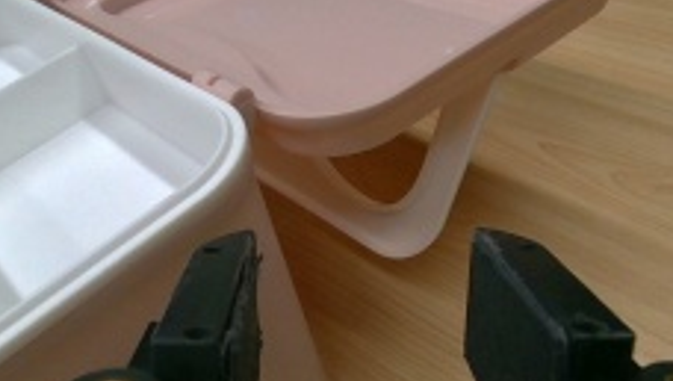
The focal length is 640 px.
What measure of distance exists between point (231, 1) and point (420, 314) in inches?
6.81

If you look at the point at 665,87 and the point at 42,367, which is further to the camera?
the point at 665,87

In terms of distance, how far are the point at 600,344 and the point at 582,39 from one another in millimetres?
352

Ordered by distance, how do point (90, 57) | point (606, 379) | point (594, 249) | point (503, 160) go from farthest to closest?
point (503, 160), point (594, 249), point (90, 57), point (606, 379)

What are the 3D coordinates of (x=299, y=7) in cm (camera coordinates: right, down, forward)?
(-1.7, -8.2, 29.5)

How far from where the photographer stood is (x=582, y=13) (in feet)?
0.78

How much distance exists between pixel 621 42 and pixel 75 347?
0.34m

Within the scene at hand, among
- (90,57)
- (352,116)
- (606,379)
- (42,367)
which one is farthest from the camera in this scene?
(90,57)

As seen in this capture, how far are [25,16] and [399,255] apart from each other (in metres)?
0.18

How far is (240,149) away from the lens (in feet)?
0.50

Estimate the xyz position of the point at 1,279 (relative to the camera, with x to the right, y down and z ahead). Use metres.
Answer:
(-0.094, 0.025, 0.174)

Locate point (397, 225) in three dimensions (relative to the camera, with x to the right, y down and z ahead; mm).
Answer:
(22, 13, 238)

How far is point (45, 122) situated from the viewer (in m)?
0.22

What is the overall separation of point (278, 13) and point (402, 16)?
0.06m

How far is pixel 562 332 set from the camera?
0.231 ft

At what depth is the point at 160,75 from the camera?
184 millimetres

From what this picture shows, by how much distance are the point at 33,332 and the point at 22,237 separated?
7.1 cm

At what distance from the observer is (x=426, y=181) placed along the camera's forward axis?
228 mm

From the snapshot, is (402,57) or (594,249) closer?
(402,57)

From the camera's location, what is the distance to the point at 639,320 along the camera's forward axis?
0.24 m

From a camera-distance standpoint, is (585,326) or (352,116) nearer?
(585,326)

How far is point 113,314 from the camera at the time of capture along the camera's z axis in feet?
0.46

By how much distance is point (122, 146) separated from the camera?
0.21 meters
